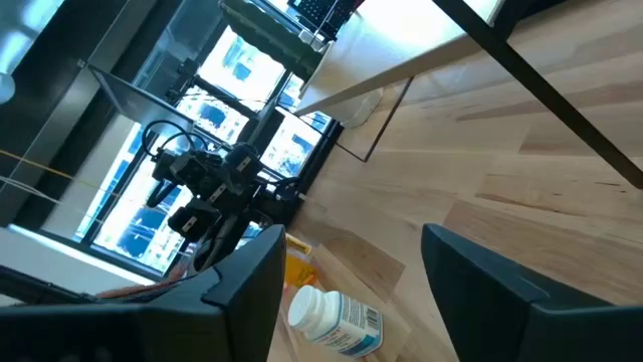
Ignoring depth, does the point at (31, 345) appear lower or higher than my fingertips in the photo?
Lower.
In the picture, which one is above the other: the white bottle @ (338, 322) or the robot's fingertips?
The robot's fingertips.
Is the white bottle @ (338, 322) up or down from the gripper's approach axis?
Down.
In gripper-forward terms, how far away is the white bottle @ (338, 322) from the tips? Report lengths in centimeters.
13.6 centimeters.
